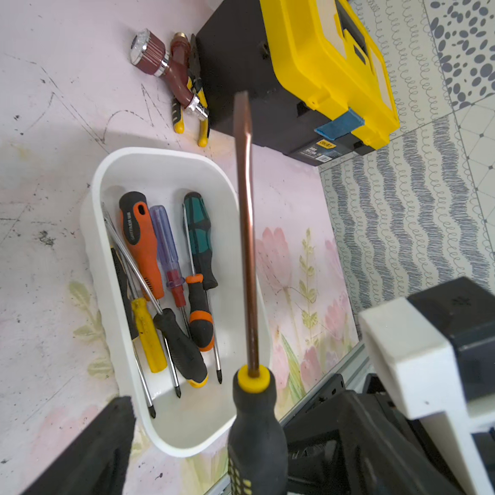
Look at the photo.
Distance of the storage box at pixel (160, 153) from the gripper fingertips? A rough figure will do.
23 cm

